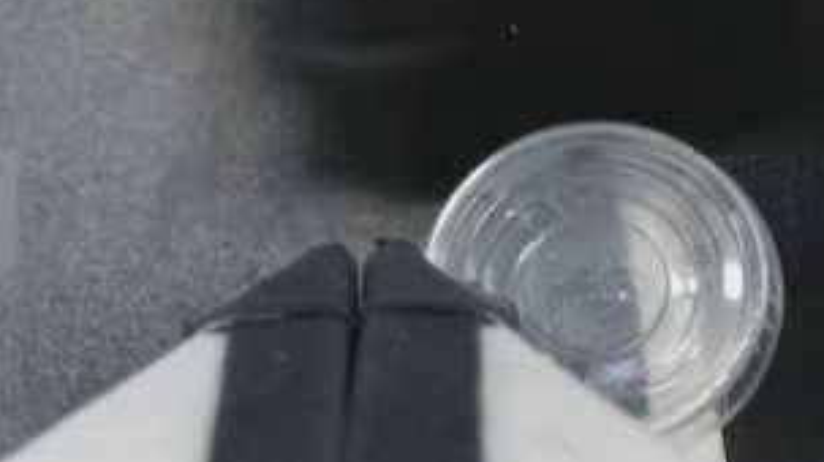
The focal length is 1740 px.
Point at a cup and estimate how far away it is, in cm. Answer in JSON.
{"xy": [610, 278], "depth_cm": 24.9}
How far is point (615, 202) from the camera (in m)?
0.252
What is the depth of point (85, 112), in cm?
28.5
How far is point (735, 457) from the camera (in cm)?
24.7
